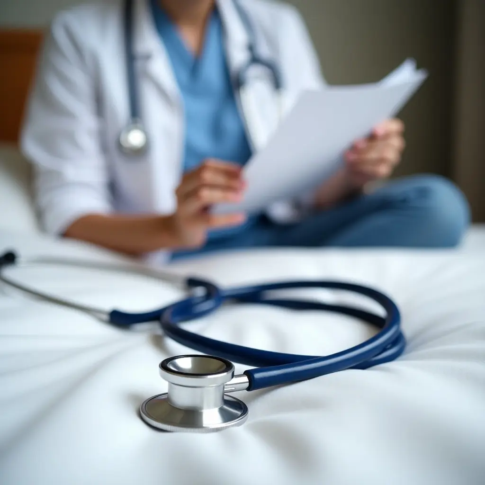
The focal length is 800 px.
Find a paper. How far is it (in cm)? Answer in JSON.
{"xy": [320, 138], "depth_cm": 107.8}
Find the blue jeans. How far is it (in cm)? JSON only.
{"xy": [369, 221], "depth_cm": 132.1}
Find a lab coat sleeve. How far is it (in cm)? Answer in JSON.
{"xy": [65, 132], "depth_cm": 127.8}
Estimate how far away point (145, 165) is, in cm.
129.4
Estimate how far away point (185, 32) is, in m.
1.394
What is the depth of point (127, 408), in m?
0.697
